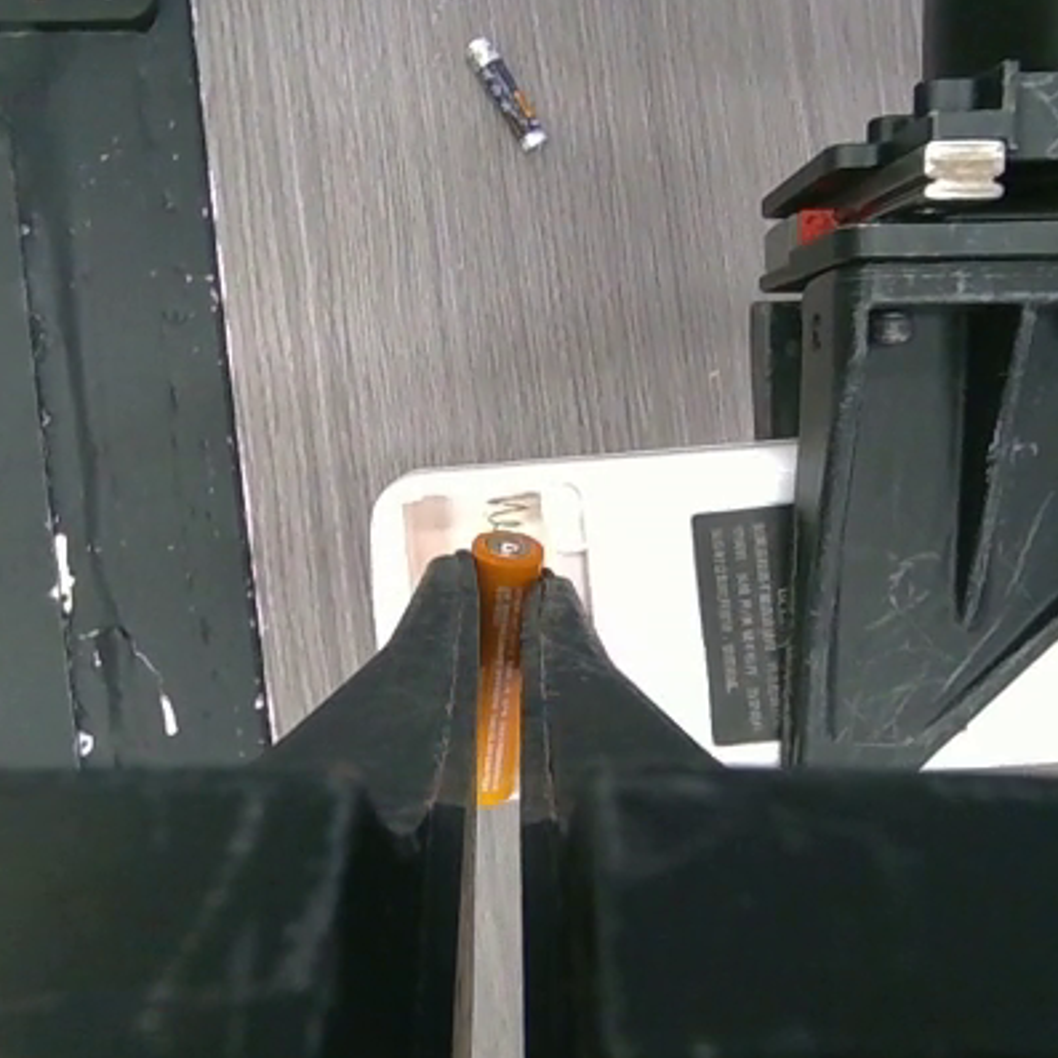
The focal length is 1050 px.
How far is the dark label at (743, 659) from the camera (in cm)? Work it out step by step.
Actual span ≈ 3.7 cm
Edge pixels: (743, 510), (743, 742)
Span in pixels = 742 - 510 = 232 px
Depth = focal length × actual span / span in pixels = 1050 × 3.7 / 232 = 16.7 cm
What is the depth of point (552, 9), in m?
0.380
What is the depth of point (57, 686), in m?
0.335
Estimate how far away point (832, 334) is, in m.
0.138
